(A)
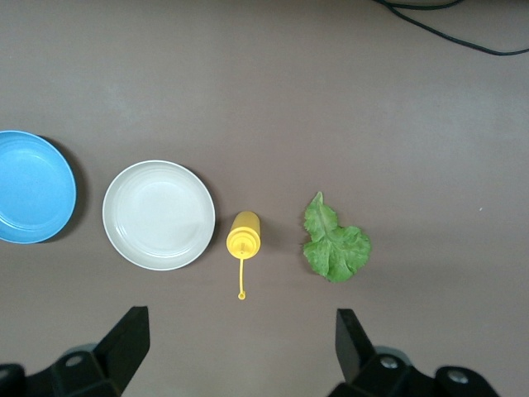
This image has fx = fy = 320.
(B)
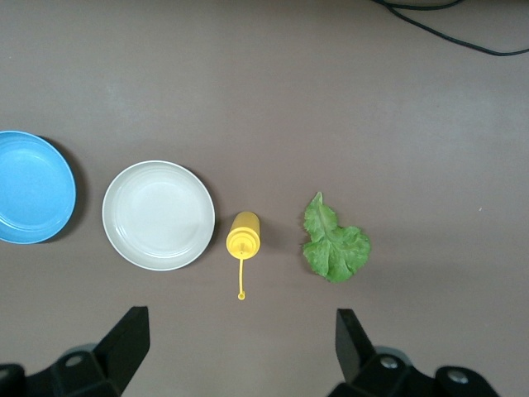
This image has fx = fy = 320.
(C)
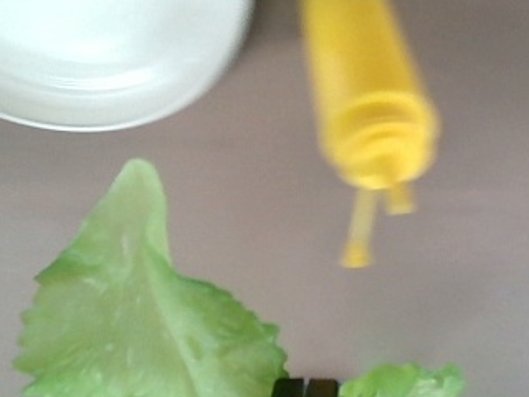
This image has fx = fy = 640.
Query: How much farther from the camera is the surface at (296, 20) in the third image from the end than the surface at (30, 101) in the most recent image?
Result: 13.1 centimeters.
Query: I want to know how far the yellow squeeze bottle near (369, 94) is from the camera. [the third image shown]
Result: 26.3 centimeters.
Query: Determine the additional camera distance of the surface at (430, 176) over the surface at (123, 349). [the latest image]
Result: 31.7 centimeters.
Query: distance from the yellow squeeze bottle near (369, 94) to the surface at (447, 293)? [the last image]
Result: 37.8 centimeters.
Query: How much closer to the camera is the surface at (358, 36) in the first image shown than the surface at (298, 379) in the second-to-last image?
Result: 9.8 centimeters.
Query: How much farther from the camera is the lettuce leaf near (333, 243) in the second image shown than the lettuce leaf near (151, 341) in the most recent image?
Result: 41.9 centimeters.
